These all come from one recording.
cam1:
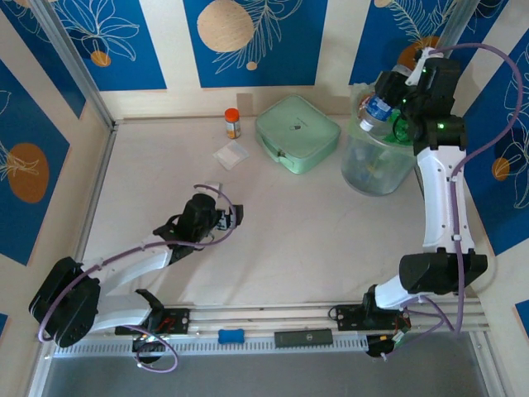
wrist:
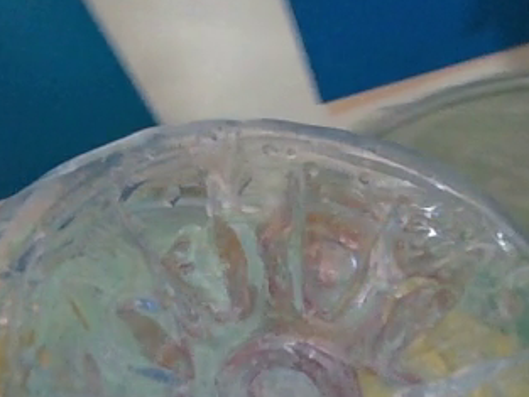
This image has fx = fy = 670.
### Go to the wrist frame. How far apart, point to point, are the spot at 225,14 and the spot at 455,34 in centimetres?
Roughly 17.0cm.

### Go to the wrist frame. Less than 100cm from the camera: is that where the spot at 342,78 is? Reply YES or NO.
YES.

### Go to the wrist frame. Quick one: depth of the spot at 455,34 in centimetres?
Roughly 48.6cm.

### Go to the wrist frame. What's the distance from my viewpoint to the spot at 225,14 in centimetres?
Roughly 44.6cm.

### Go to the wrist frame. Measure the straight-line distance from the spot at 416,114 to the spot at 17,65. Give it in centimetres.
Roughly 29.5cm.

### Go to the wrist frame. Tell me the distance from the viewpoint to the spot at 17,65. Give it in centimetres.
Roughly 45.7cm.

